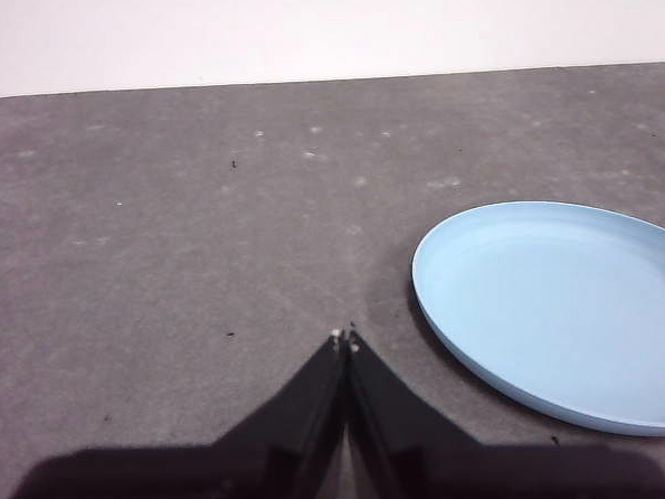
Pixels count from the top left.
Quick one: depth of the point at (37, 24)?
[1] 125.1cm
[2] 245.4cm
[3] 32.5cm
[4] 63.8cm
4
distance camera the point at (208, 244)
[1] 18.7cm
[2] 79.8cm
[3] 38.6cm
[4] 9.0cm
3
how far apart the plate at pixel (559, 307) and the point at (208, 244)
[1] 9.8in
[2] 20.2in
1
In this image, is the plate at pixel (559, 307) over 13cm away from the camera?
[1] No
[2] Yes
2
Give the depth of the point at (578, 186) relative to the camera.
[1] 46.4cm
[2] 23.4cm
1
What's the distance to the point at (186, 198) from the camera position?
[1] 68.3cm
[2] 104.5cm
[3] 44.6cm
3
